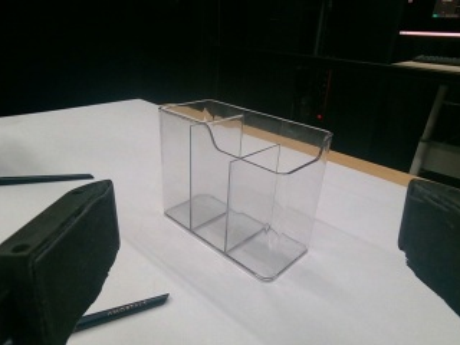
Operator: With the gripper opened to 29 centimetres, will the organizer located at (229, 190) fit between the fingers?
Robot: yes
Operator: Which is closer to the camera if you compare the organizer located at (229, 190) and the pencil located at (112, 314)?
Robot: the pencil
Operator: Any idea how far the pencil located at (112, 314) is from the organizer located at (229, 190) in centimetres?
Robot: 10.6 centimetres
